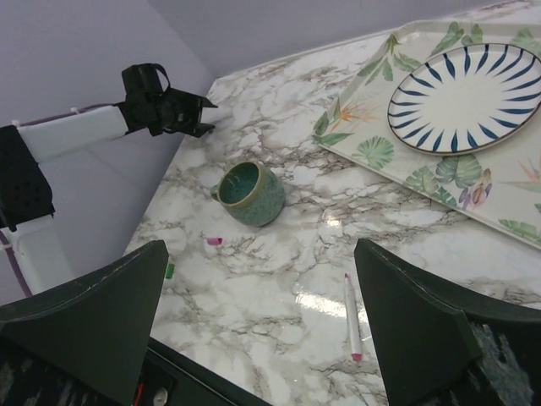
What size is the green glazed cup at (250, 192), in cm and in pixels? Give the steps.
True size ≈ 11.9 cm
Edge pixels: (228, 171), (275, 217)
Apparent size = sqrt((275 - 228)^2 + (217 - 171)^2) = 66 px
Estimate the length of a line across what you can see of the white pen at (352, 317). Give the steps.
True size ≈ 11.2 cm
Edge pixels: (347, 273), (357, 360)
Apparent size = sqrt((357 - 347)^2 + (360 - 273)^2) = 88 px
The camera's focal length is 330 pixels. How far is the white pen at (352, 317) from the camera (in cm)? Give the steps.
Distance from the camera = focal length * true size / apparent size = 330 * 11.2 / 88 = 42.0 cm
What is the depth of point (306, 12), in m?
0.72
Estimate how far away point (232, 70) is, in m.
0.98
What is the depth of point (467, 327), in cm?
6.3
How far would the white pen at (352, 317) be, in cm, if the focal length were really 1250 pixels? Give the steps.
Distance from the camera = focal length * true size / apparent size = 1250 * 11.2 / 88 = 159.1 cm
